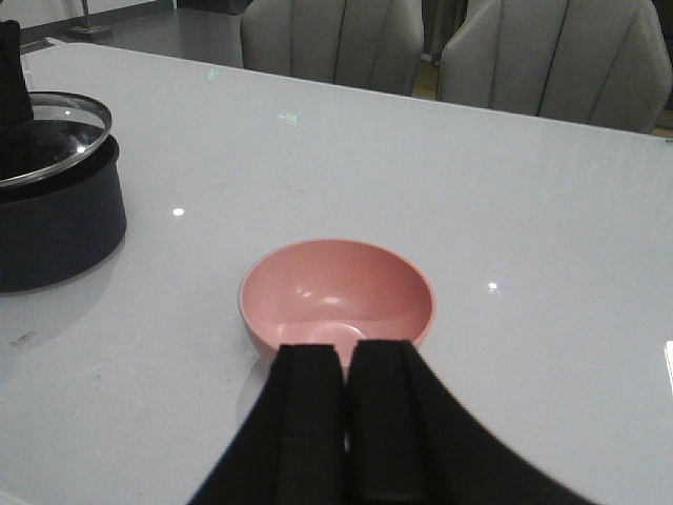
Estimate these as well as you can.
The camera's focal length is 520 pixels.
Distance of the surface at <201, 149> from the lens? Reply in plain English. Maybe 66.6 cm.
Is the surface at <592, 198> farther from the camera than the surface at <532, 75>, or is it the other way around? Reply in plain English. That's the surface at <532, 75>.
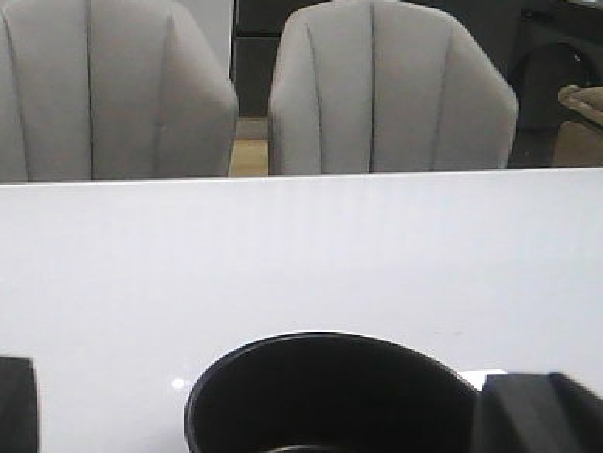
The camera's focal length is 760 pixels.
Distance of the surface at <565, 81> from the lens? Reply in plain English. Maybe 217.2 cm.
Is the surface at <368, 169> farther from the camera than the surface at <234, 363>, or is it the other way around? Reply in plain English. That's the surface at <368, 169>.
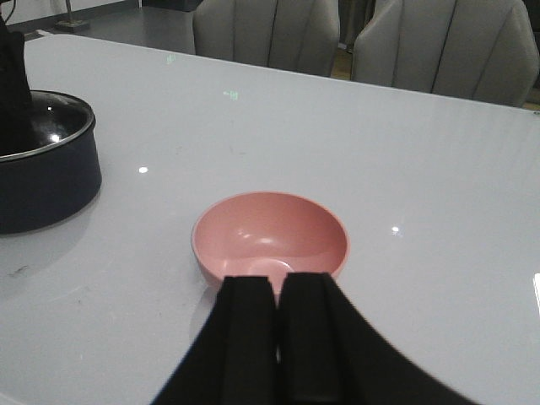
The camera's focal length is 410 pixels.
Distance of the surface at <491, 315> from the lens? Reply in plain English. Maybe 36.7 cm.
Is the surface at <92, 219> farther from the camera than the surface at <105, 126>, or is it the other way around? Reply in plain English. That's the surface at <105, 126>.
